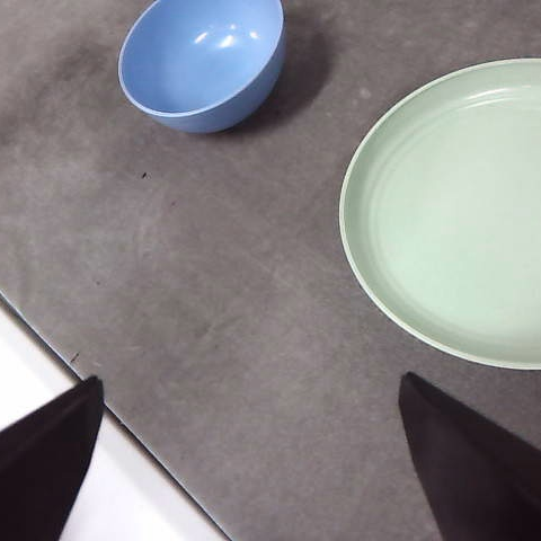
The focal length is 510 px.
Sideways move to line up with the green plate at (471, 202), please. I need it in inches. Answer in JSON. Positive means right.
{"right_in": 5.5}
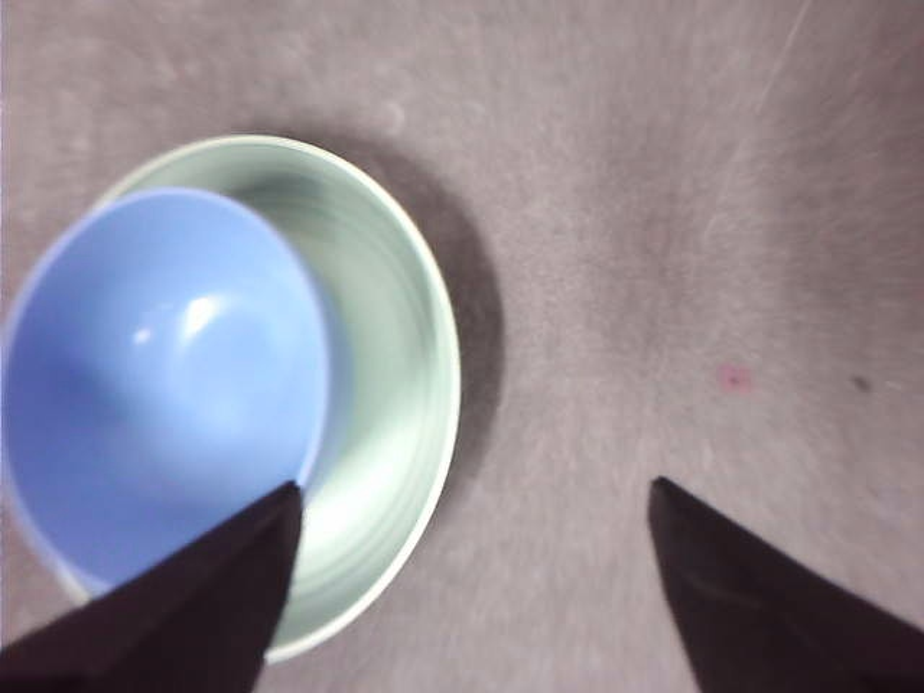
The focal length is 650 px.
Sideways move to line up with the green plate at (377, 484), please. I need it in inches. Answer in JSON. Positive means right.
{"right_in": -1.5}
